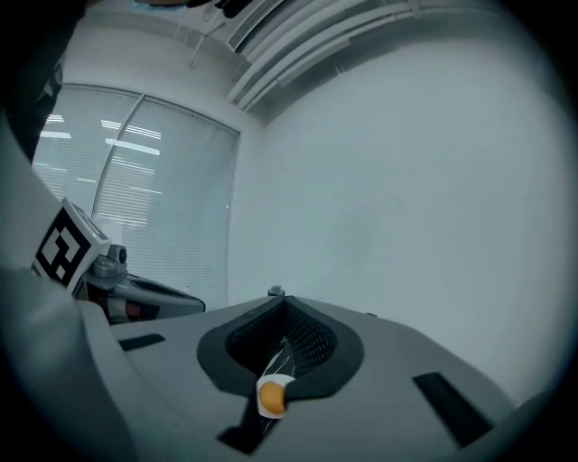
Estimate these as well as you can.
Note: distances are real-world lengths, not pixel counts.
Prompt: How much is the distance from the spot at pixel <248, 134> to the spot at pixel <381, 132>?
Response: about 1439 mm

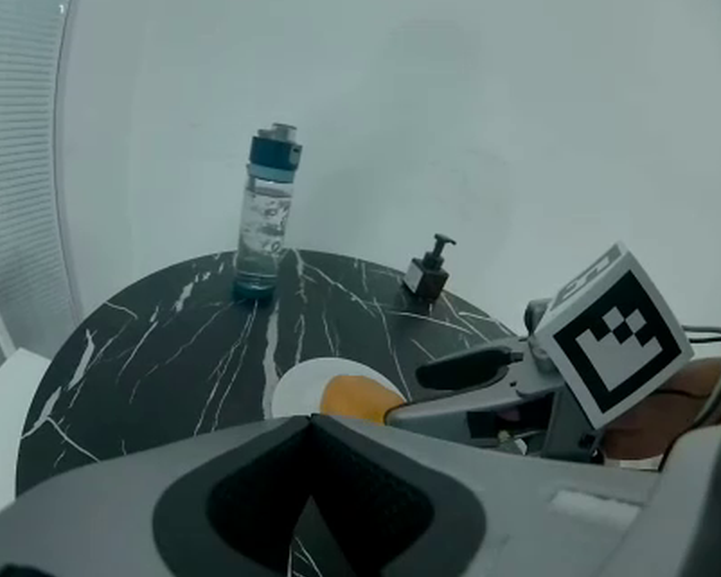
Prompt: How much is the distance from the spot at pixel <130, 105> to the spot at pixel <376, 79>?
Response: about 803 mm

